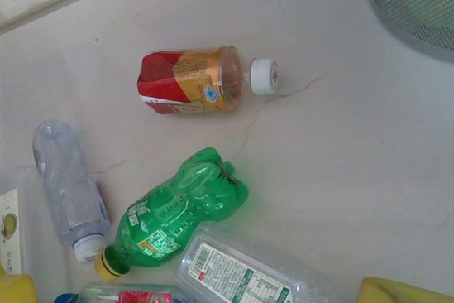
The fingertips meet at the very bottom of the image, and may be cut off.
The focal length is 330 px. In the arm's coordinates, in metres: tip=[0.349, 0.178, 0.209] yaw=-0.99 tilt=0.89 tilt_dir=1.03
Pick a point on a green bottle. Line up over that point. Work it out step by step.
Green bottle: at (157, 225)
Spot straight below the gripper: (293, 286)
Gap right in the picture ≈ -0.105 m
Gap up in the picture ≈ 0.046 m
Picture right, in the arm's axes = (cos(yaw), sin(yaw)) = (cos(-0.99), sin(-0.99)) = (0.549, -0.836)
Picture up, in the arm's axes = (-sin(yaw), cos(yaw)) = (0.836, 0.549)
Move = gap right * picture right + gap up * picture up = -0.105 * (0.549, -0.836) + 0.046 * (0.836, 0.549) = (-0.019, 0.113) m
New position = tip + move = (0.349, 0.178) + (-0.019, 0.113) = (0.330, 0.291) m
Distance to move = sqrt((-0.019)^2 + 0.113^2) = 0.115 m
Lined up already (within 0.02 m)? 0.115 >= 0.02, so no
